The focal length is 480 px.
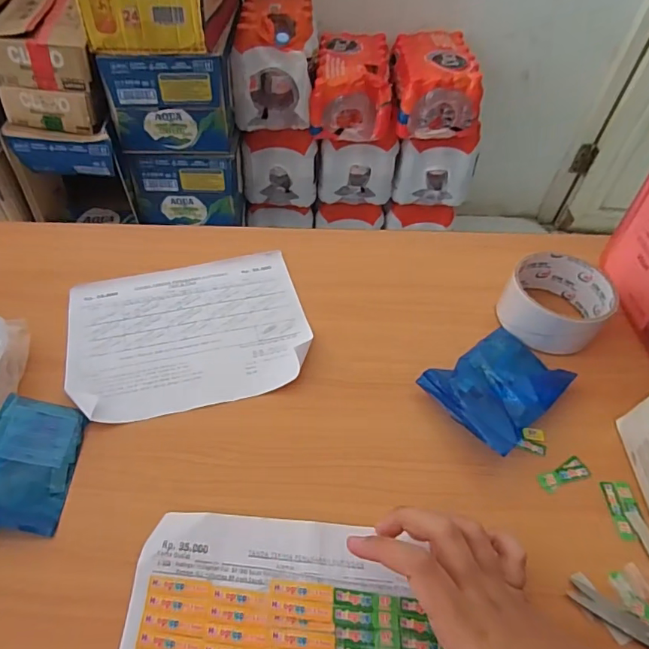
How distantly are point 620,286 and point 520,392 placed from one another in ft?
0.631

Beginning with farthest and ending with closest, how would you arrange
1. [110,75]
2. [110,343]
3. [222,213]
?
[222,213] > [110,75] > [110,343]

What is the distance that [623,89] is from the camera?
149.9 centimetres

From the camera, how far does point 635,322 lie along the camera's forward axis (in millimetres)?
467

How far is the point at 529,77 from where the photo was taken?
4.974 ft

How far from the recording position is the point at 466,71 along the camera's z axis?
121.0cm

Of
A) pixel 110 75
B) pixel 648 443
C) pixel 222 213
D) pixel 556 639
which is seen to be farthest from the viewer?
pixel 222 213

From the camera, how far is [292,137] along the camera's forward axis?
4.086 feet

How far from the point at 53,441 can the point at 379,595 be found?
25.1 cm

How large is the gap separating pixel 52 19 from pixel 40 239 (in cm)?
71.1

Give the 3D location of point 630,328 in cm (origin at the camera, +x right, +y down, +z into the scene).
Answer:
(26.7, 0.3, 46.6)

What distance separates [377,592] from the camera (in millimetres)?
303

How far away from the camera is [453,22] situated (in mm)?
1462

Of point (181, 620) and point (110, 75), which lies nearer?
point (181, 620)

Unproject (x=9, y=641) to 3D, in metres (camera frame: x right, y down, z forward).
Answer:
(-0.193, 0.193, 0.271)

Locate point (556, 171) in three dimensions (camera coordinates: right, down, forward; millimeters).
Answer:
(742, -504, 1683)

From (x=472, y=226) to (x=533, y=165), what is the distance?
268mm

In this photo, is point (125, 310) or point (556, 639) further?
point (125, 310)

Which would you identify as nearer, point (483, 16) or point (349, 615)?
point (349, 615)

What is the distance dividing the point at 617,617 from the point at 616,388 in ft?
0.576

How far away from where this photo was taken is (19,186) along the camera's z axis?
46.65 inches

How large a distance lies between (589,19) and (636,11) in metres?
0.109

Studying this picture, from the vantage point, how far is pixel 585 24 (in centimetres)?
141.6
